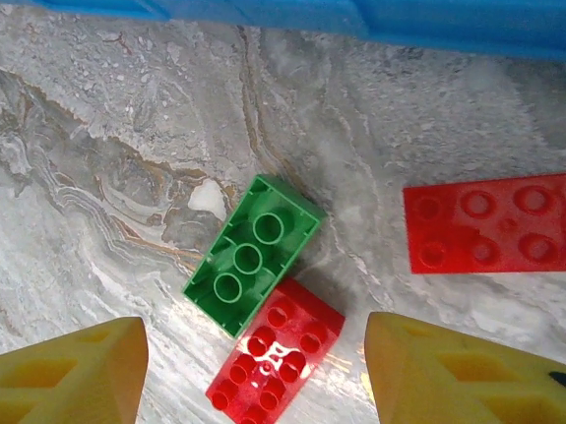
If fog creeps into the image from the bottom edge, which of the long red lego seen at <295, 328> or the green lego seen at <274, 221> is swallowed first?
the long red lego

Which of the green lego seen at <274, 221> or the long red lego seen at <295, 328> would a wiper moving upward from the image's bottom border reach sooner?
the long red lego

